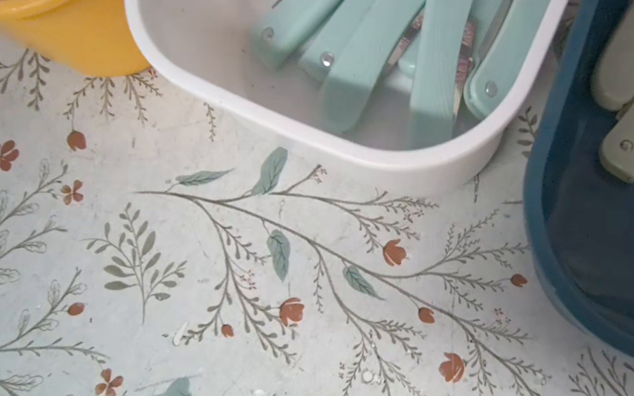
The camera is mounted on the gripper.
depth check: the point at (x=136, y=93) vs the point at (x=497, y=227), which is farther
The point at (x=136, y=93)
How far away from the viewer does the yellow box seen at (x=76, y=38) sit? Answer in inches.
Around 10.1 in
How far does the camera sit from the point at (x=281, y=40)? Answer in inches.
Around 10.2 in
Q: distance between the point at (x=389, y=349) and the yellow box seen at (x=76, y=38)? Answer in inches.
Around 7.5 in
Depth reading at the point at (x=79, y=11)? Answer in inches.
Around 9.4 in
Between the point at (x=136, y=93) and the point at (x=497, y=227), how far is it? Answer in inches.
Around 7.9 in
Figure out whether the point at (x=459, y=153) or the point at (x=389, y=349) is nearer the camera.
The point at (x=459, y=153)
